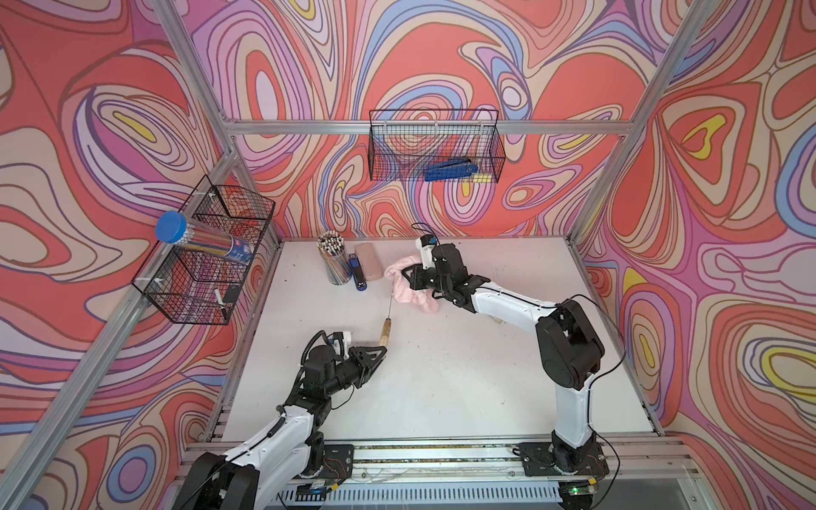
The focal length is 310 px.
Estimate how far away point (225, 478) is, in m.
0.450
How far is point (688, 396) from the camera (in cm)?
74.7
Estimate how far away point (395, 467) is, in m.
0.744
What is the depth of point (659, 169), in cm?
83.1
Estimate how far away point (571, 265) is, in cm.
115.4
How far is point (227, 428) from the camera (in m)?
0.811
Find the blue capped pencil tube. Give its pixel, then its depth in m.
(173, 227), 0.634 m
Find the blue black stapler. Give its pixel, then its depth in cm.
(356, 270), 108.2 cm
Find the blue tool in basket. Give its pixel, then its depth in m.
(464, 168), 0.874 m
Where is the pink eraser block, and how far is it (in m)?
(372, 270), 1.102 m
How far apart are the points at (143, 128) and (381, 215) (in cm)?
70.5
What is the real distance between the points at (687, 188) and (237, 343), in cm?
131.9
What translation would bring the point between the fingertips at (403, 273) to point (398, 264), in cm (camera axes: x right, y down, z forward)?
-1.2, -2.5, -2.1
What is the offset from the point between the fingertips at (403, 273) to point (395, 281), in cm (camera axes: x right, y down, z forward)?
-2.2, 2.4, -1.3
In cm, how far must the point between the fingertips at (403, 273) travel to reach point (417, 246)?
10.8
